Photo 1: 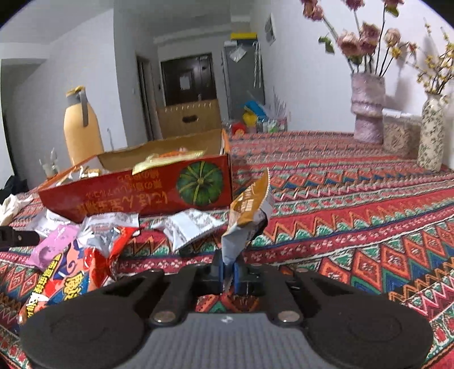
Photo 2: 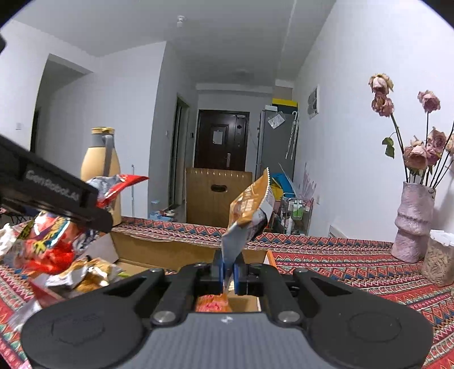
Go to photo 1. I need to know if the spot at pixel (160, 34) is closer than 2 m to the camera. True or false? False.
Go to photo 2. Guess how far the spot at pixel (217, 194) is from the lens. It's about 1.2 m away.
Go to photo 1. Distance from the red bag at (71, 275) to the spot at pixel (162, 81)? 5.2 m
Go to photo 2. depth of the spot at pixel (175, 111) 3.4 m from the camera.
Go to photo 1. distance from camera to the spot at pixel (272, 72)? Somewhere near 2.1 m.
